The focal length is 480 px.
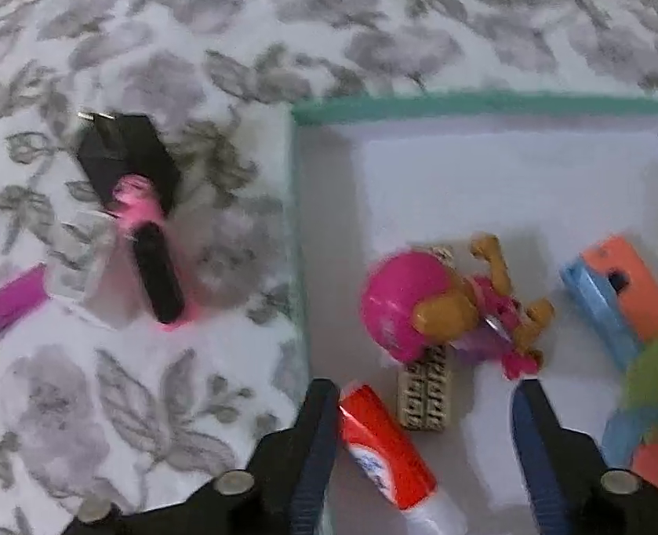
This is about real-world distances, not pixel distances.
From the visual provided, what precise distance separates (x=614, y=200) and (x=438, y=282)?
0.465 ft

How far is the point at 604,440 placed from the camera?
0.573 feet

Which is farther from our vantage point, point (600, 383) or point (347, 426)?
point (600, 383)

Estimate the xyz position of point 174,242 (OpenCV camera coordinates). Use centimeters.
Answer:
(-8.0, -1.2, 24.0)

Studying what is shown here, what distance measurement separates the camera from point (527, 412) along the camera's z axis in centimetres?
9.6

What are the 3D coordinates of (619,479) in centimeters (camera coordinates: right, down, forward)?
(4.9, 3.8, 6.7)

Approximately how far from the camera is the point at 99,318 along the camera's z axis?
205 mm

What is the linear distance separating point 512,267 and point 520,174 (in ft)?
0.181

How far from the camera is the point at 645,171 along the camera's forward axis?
0.239m

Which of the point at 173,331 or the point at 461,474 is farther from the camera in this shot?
the point at 173,331

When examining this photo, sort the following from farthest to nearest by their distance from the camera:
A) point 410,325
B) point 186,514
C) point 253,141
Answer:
point 253,141
point 410,325
point 186,514

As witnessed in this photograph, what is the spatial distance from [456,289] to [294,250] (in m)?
0.071

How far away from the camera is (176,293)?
0.641 ft

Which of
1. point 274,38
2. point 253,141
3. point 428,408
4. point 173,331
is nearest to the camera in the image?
point 428,408

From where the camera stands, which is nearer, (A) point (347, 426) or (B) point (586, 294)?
(A) point (347, 426)

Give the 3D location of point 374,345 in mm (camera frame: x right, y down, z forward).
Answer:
(20, 35, 211)

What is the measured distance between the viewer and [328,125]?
239 millimetres

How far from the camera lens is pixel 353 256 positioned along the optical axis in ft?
0.748

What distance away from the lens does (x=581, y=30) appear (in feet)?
0.949

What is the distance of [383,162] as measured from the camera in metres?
0.246

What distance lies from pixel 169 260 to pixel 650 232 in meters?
0.245

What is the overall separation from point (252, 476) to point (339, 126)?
0.196 m

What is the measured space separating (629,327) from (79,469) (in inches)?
10.56
